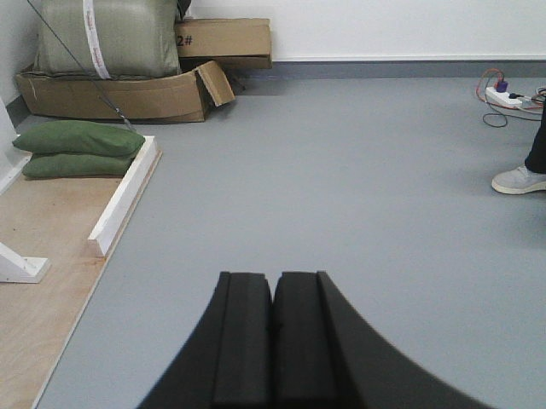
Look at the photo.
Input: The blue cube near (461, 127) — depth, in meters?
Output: I can't tell, because I don't see any blue cube.
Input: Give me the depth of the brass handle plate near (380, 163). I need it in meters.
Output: I'd need a view that shows the brass handle plate, and this one doesn't.
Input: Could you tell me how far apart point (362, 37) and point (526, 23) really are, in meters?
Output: My estimate is 0.9 m.
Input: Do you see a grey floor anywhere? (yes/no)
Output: yes
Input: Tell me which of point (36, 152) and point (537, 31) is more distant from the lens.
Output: Point (537, 31).
